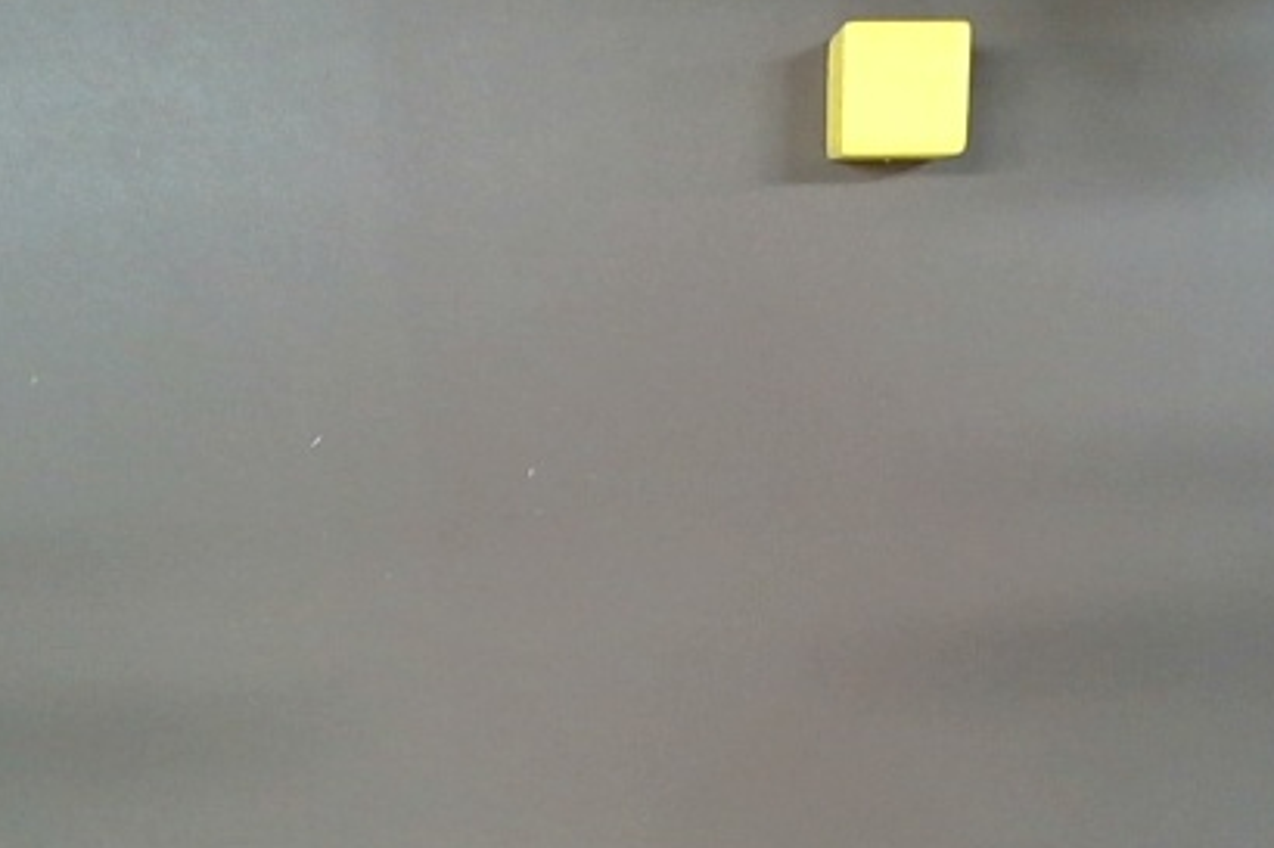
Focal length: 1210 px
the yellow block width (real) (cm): 5
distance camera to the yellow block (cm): 47
